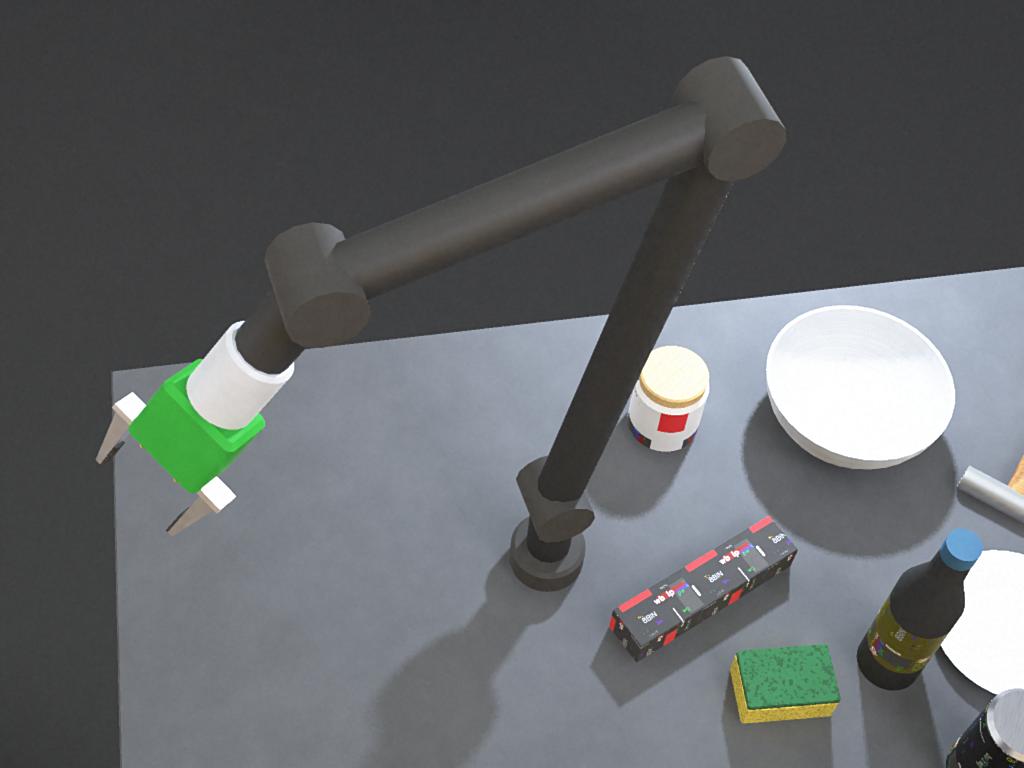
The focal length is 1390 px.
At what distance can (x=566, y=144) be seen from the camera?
9.577ft

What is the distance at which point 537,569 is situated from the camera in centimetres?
132.3

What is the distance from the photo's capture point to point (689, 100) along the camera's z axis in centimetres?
91.0

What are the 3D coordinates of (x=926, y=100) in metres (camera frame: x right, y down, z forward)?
(0.906, -0.620, 3.049)

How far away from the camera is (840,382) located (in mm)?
1502

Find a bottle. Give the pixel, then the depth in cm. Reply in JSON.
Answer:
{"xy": [918, 614], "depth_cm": 119.3}

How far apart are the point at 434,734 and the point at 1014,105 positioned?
233.2 cm

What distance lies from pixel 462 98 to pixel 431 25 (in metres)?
0.239

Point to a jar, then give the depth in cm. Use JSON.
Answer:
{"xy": [668, 399], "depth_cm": 137.1}

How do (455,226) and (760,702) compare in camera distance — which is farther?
(760,702)

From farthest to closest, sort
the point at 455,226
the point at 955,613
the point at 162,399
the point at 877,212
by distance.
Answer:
the point at 877,212 → the point at 955,613 → the point at 162,399 → the point at 455,226

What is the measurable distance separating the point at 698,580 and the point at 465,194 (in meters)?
0.565

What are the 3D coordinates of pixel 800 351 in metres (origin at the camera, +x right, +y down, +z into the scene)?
(0.308, -0.035, 1.490)

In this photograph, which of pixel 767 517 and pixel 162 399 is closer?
pixel 162 399

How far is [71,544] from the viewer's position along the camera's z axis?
233.2 cm

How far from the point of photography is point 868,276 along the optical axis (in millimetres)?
2752

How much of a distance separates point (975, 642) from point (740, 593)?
0.228 meters

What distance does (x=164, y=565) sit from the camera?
1345mm

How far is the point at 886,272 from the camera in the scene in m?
2.760
